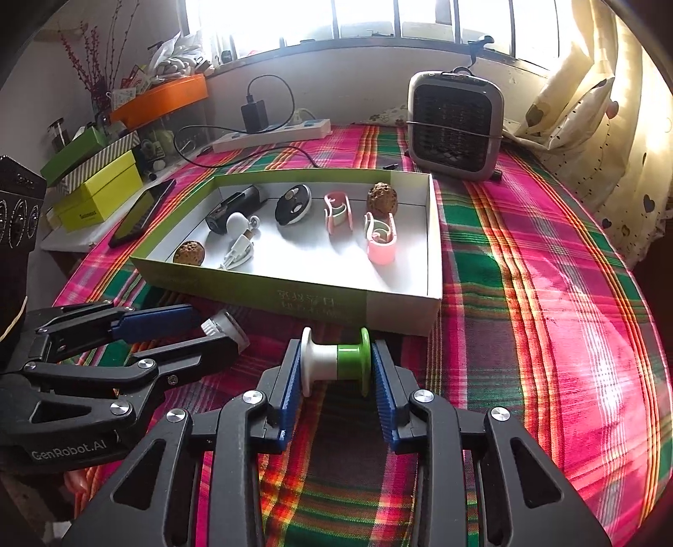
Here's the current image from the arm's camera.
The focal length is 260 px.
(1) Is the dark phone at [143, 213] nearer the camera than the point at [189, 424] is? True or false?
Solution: false
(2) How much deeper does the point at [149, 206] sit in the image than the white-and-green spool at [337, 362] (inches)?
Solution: about 7.7 inches
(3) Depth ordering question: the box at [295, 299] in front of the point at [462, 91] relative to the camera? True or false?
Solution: true
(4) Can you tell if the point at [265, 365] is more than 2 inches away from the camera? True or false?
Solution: true
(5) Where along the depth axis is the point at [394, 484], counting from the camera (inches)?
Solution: about 3.6 inches
